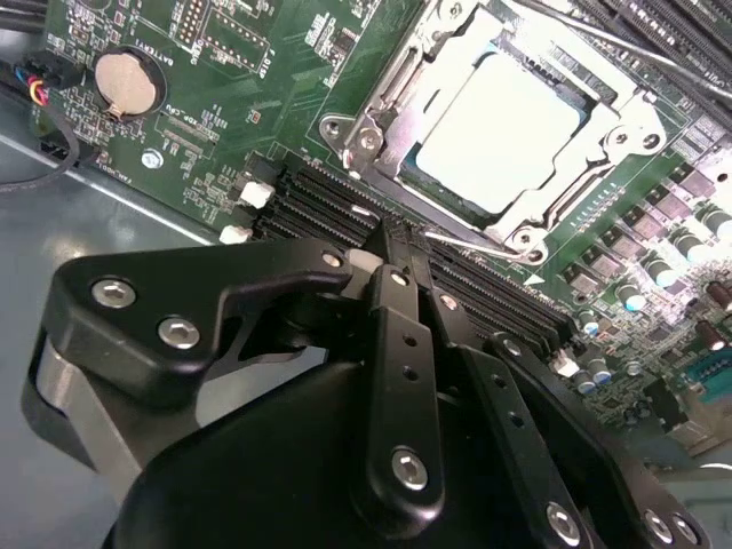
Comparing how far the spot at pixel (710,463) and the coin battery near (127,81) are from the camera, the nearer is the coin battery near (127,81).
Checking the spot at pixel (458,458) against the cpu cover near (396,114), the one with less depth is the spot at pixel (458,458).
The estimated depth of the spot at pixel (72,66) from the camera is 15.0 centimeters.
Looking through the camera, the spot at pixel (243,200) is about 16.1 centimeters away.
